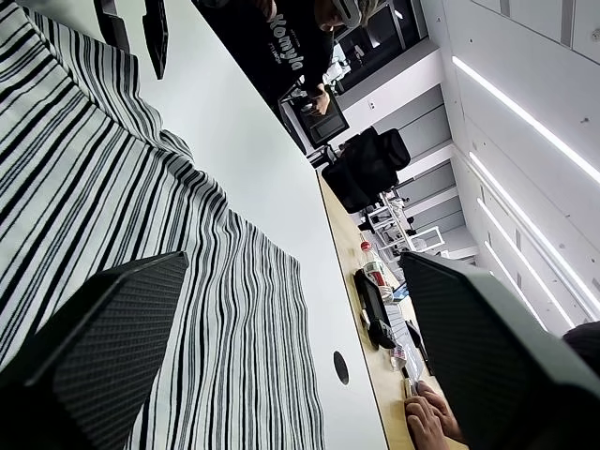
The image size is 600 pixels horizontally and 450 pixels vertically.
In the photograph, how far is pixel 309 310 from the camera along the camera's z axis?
42.9 cm

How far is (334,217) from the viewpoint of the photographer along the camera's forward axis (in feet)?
2.748

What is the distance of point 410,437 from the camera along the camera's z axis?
57.1 cm

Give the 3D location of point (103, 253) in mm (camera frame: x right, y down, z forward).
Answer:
(-130, 7, 191)

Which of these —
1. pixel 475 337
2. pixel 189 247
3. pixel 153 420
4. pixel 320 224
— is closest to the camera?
pixel 475 337

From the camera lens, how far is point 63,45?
9.31 inches

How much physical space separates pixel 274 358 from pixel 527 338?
0.904ft

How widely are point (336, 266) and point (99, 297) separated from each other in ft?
1.969

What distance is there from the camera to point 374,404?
0.485 meters

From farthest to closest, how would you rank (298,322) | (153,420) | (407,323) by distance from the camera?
1. (407,323)
2. (298,322)
3. (153,420)

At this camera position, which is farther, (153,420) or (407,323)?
(407,323)

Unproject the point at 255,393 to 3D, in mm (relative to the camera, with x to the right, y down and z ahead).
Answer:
(-38, 134, 253)

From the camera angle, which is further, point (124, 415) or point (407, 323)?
point (407, 323)

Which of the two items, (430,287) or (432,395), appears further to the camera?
(432,395)

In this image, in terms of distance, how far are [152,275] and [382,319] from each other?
0.698 meters

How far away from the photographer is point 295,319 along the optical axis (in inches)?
14.73

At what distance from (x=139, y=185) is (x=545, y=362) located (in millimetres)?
275

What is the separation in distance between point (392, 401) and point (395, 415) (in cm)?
2.9

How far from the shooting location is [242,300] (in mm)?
295

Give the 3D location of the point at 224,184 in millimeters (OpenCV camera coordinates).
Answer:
(-99, -78, 380)

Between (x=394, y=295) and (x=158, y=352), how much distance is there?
0.906 m

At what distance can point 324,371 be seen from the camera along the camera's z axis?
387mm

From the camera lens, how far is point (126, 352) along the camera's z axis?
0.069 meters
